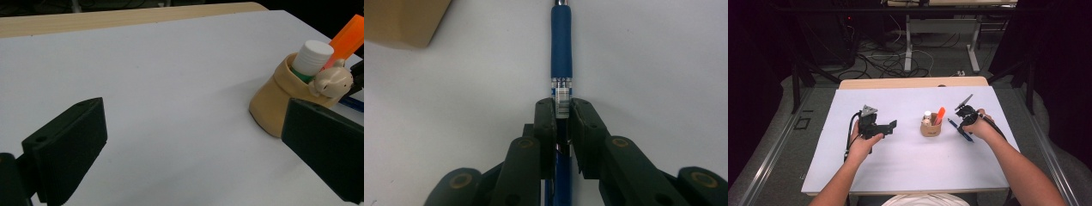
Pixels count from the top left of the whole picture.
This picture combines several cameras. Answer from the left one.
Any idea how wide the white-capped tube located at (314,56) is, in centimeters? 2.6 cm.
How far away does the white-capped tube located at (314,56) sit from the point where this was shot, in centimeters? 17.0 cm.
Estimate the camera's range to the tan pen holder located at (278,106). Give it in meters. 0.205 m.
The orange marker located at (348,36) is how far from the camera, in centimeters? 18.7 cm.
